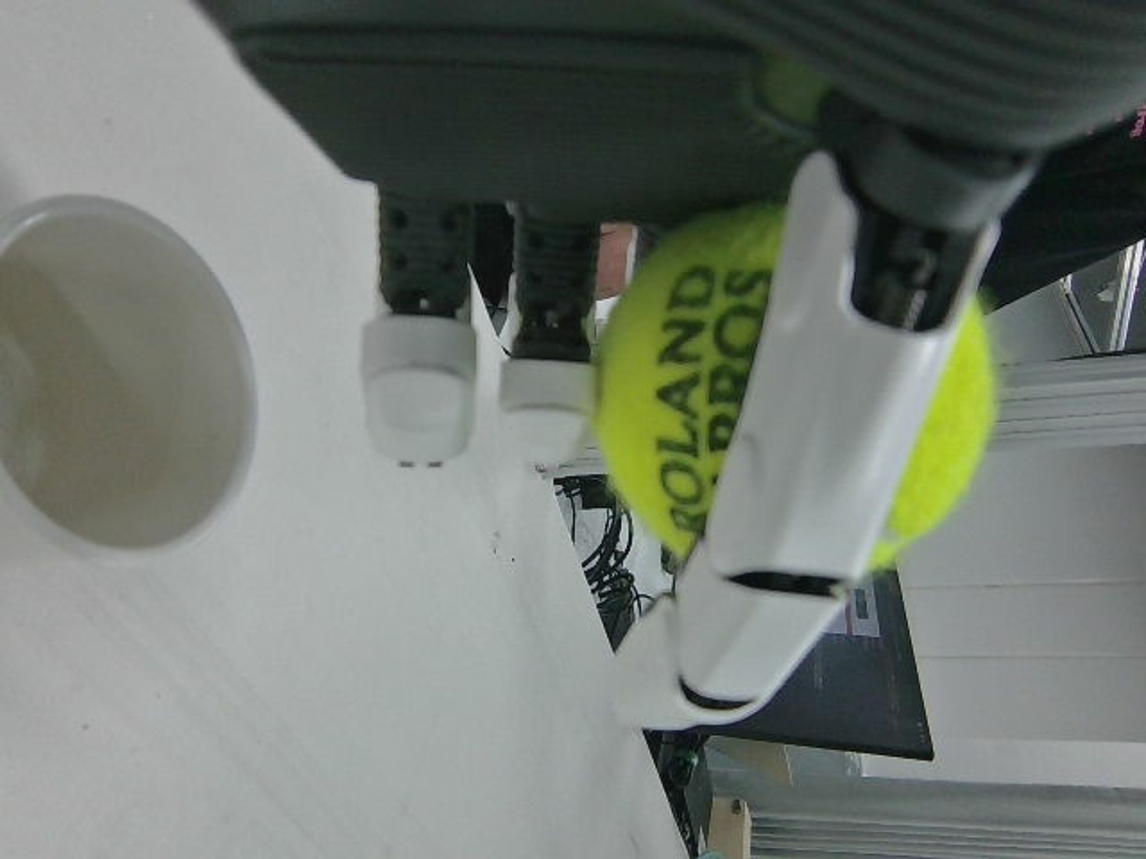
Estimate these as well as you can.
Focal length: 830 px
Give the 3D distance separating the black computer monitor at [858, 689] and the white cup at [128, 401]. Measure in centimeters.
Between the black computer monitor at [858, 689] and the white cup at [128, 401], the distance is 95.9 centimetres.
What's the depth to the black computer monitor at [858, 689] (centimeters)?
The distance between the lens and the black computer monitor at [858, 689] is 102.0 centimetres.
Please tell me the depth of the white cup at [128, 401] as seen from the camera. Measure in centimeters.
The camera's distance to the white cup at [128, 401] comes out to 26.9 centimetres.
